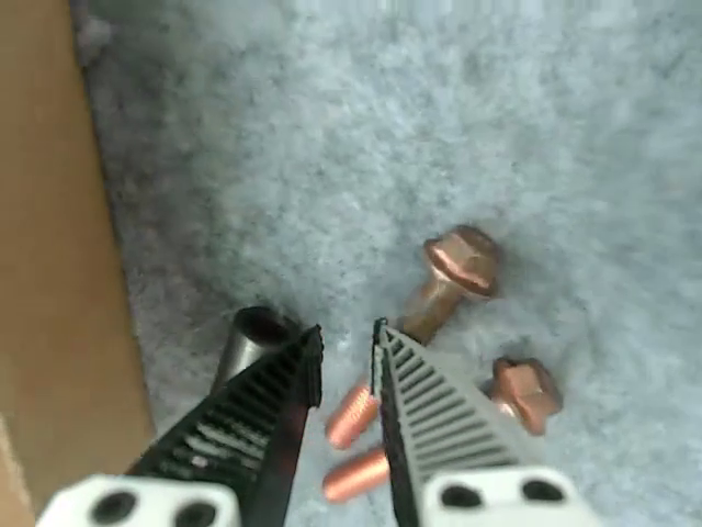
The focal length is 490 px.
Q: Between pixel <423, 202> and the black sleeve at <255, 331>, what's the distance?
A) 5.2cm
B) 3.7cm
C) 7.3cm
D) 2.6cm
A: A
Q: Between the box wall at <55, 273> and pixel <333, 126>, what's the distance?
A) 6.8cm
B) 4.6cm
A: A
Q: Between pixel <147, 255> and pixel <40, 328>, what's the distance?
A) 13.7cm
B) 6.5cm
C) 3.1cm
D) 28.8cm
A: C
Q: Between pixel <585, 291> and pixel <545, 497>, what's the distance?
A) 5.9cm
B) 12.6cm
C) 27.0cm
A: A
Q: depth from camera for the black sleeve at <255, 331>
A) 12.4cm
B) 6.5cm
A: A
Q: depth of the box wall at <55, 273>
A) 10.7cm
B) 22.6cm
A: A
